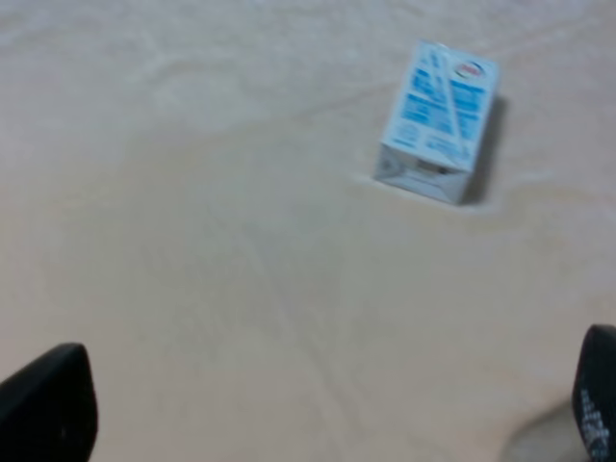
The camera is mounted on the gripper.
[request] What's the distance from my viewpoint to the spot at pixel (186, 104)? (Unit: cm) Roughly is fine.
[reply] Looks like 45 centimetres.
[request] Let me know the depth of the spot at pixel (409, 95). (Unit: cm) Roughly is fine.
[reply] 41 centimetres or so.
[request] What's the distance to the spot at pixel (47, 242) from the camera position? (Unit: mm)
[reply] It's 370 millimetres away.
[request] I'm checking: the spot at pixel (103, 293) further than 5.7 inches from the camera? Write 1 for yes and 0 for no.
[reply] 1
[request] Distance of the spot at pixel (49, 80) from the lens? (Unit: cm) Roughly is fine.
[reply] It's 45 centimetres away.
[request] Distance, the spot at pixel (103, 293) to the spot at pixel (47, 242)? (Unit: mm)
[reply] 53 millimetres
